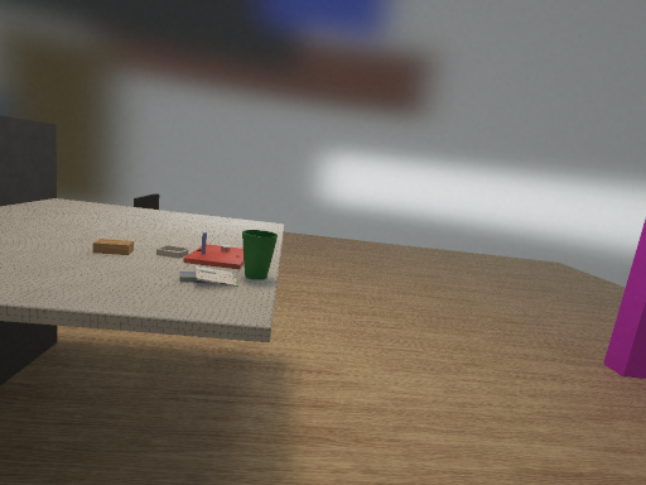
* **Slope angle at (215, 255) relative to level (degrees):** 3
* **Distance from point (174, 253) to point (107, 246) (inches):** 6
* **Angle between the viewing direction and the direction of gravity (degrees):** 79
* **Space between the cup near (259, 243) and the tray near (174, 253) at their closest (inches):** 8
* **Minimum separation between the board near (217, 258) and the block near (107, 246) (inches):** 6
